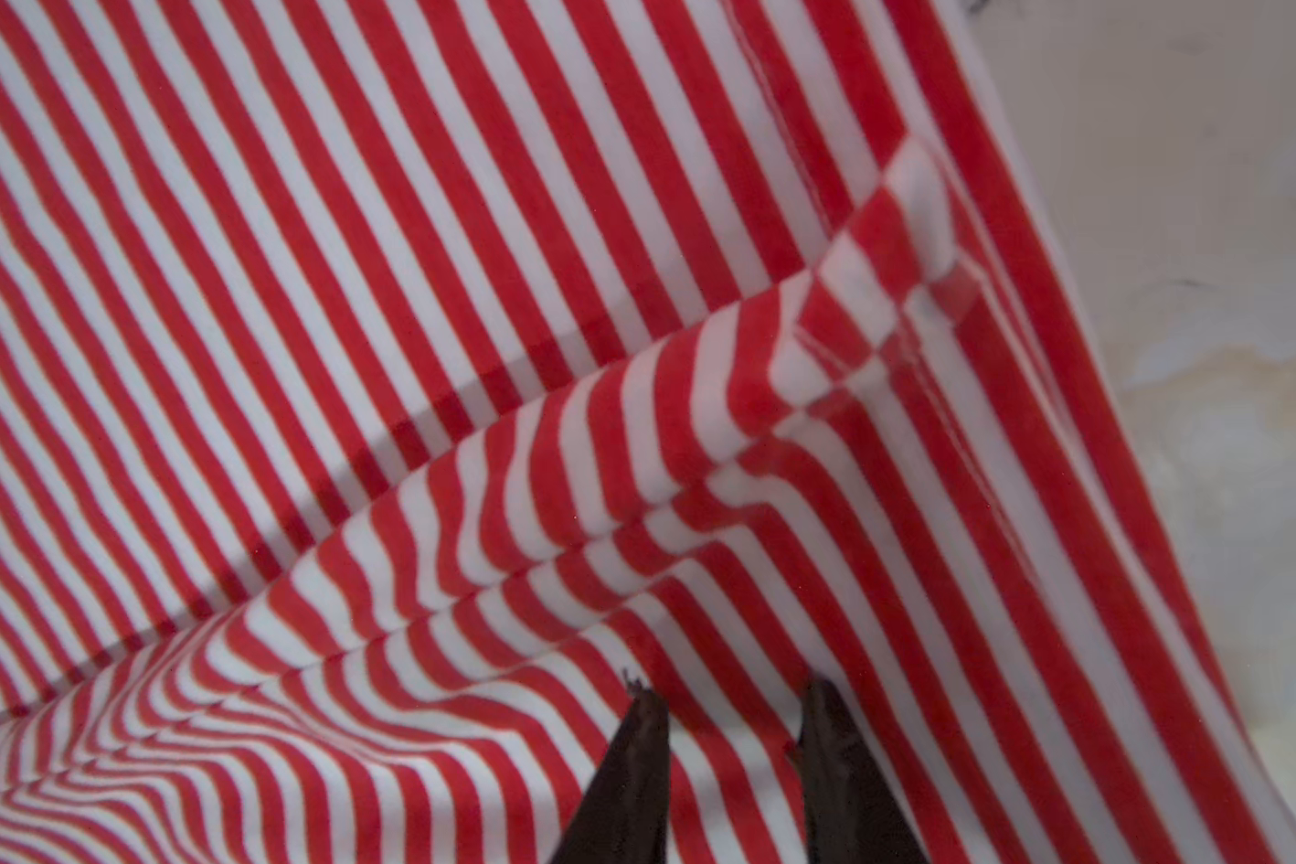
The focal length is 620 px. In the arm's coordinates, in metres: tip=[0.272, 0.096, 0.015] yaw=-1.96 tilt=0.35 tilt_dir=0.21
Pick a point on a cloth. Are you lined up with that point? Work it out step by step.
Cloth: at (485, 337)
Spot straight below the gripper: (731, 705)
Gap right in the image ≈ -0.038 m
Gap up in the image ≈ 0.054 m
Image right, in the arm's axes = (cos(yaw), sin(yaw)) = (cos(-1.96), sin(-1.96)) = (-0.379, -0.925)
Image up, in the arm's axes = (-sin(yaw), cos(yaw)) = (0.925, -0.379)
Move = gap right × image right + gap up × image up = -0.038 × (-0.379, -0.925) + 0.054 × (0.925, -0.379) = (0.064, 0.015) m
Goal = tip + move = (0.272, 0.096) + (0.064, 0.015) = (0.336, 0.111) m
Distance to move = √(0.064² + 0.015²) = 0.066 m
Lined up (within 0.02 m)? 0.066 ≥ 0.02, so no
